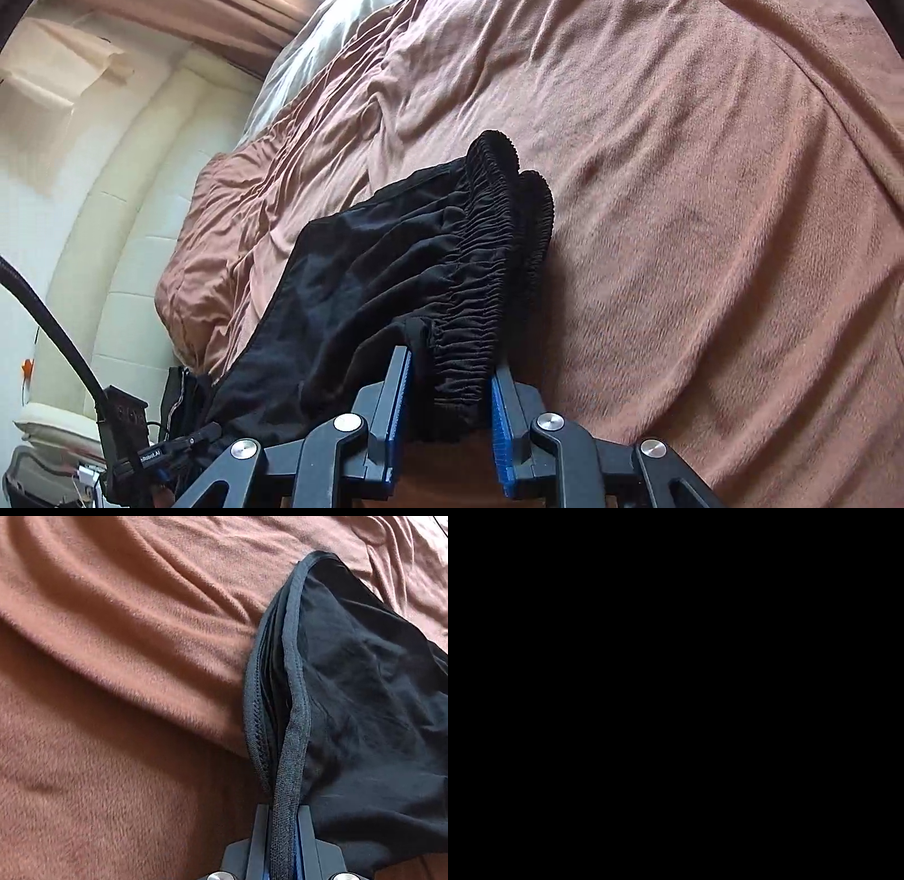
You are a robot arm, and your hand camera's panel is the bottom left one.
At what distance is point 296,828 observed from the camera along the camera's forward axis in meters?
0.096

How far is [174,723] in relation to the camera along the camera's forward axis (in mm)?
178

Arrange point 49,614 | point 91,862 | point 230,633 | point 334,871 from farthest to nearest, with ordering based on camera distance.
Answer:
point 230,633, point 49,614, point 91,862, point 334,871

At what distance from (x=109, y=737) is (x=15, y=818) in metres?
0.063

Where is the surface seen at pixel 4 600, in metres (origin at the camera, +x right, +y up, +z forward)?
(-0.126, 0.056, 0.157)

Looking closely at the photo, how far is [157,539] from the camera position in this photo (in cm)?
22.8

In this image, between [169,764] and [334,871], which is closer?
[334,871]

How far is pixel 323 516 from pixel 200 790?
1.103 ft

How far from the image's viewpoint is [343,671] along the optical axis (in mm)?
196

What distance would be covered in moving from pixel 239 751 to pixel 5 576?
181mm

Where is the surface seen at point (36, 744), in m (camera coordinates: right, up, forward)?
(-0.093, -0.020, 0.147)

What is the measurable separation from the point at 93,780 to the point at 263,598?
17.3 centimetres

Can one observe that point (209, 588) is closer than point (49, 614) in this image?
No

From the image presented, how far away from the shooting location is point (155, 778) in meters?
0.164

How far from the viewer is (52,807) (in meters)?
0.139

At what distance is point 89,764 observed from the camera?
6.06 inches

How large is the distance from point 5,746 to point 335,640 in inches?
7.86

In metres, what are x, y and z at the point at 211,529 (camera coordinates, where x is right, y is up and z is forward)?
(-0.015, 0.141, 0.261)

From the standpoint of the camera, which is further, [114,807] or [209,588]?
[209,588]

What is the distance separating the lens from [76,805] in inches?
5.65

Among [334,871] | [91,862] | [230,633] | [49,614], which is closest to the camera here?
[334,871]

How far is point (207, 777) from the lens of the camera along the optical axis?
0.175 metres

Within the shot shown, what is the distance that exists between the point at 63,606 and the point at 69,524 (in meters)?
0.080
